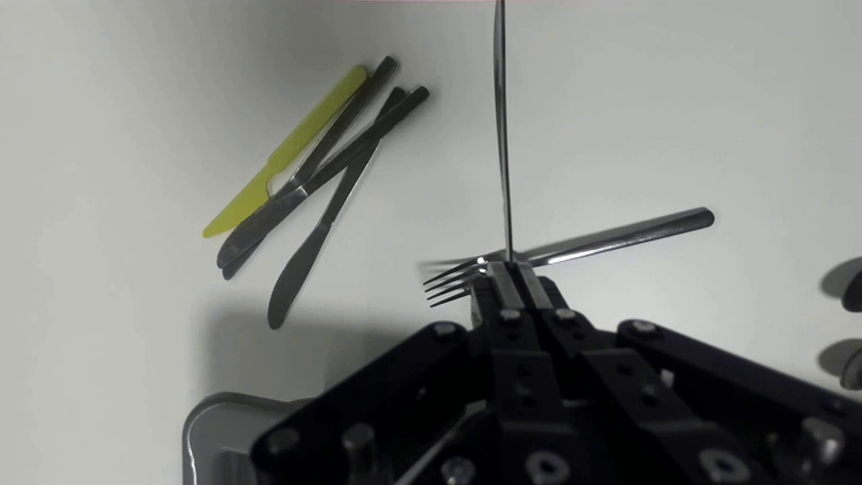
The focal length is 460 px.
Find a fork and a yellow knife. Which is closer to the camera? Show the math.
Fork: at (692, 219), depth ~ 31.8 cm
Yellow knife: at (252, 196), depth ~ 35.7 cm
Comparison: 31.8 < 35.7
Closer: fork
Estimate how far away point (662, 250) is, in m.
0.326
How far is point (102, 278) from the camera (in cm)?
38.8
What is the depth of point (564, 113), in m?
0.318
